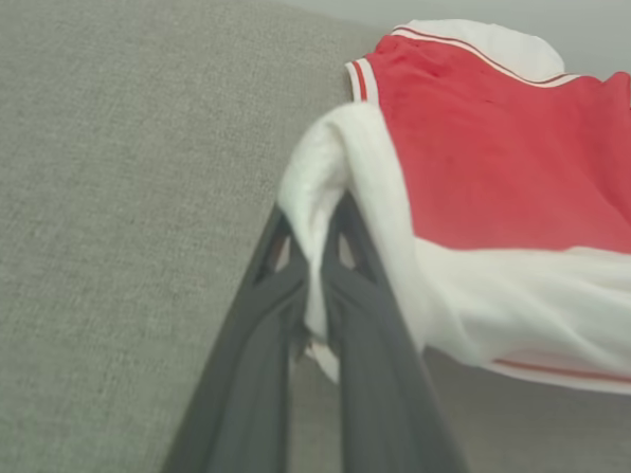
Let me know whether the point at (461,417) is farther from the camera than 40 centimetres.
nope
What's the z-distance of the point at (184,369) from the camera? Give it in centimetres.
19.2
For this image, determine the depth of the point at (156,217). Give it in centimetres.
22.7
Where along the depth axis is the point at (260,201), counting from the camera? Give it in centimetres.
24.5
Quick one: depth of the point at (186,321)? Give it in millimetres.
203
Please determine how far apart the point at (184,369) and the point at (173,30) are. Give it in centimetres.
22.3
